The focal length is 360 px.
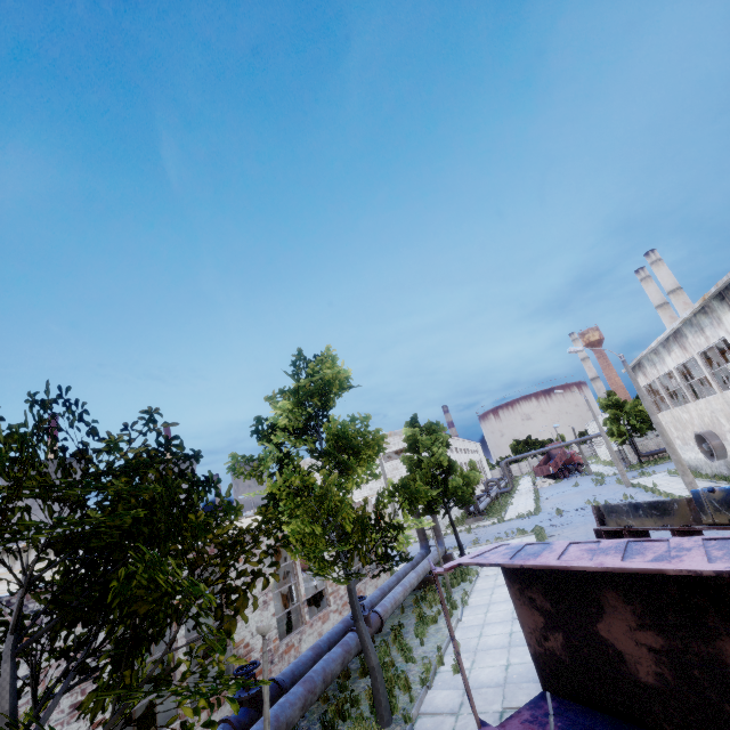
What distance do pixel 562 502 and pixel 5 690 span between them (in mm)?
40171

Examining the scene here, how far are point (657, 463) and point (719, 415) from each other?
86.3 feet

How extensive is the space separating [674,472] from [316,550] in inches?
1460

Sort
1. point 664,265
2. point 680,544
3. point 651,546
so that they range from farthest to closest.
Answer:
1. point 664,265
2. point 651,546
3. point 680,544

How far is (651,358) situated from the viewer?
94.7 ft

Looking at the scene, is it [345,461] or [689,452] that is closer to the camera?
[345,461]

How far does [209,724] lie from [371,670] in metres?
6.75

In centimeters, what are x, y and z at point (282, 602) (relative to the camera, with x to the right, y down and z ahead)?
(-409, 1176, 1805)

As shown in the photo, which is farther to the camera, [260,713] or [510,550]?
[260,713]

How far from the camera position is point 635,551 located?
579cm

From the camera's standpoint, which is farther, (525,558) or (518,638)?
(518,638)

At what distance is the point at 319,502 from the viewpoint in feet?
29.7

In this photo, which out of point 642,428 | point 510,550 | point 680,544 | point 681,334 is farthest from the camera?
point 642,428

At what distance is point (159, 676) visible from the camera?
4.08 meters

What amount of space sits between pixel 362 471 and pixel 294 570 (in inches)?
306

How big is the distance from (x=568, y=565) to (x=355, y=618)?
236 inches

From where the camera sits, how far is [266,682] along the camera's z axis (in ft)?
10.9

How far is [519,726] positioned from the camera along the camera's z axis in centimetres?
721

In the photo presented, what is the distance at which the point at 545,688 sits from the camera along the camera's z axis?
8.02 metres

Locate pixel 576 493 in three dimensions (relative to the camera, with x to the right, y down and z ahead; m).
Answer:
(22.59, 13.70, 38.97)

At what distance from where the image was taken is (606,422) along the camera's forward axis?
48.6 meters

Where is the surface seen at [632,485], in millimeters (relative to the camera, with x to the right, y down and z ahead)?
(23725, 10674, 32375)

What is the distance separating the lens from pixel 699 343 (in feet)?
70.8
